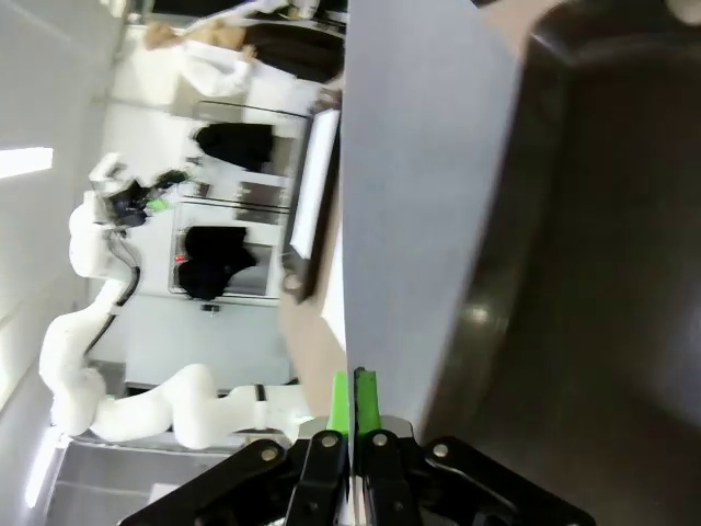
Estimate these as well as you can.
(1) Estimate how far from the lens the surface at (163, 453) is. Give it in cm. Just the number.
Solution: 382.8
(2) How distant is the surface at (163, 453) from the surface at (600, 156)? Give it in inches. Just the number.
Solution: 188.2
